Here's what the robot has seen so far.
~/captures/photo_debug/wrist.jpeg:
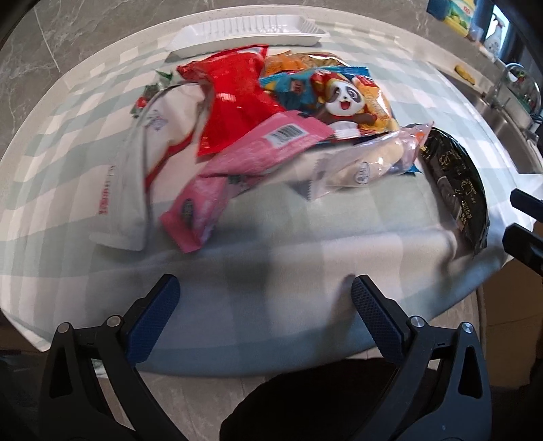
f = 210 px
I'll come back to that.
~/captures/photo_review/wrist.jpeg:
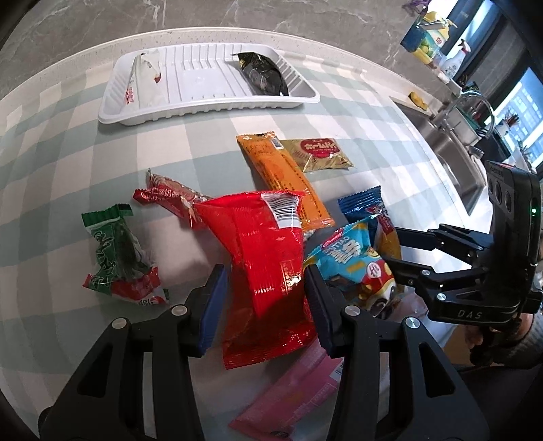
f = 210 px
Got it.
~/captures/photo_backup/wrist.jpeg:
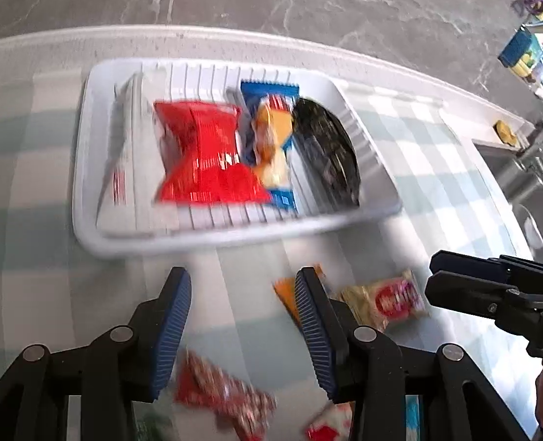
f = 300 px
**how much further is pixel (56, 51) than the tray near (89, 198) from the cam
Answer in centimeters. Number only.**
2.9

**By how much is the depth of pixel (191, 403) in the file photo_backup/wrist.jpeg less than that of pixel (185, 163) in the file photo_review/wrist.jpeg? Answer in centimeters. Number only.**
3.8

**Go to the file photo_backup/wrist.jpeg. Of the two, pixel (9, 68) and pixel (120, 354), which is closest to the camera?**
pixel (120, 354)

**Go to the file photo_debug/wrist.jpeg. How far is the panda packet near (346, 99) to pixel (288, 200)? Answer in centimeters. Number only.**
8.8

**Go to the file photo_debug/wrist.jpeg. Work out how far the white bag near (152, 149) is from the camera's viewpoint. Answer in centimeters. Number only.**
13.3

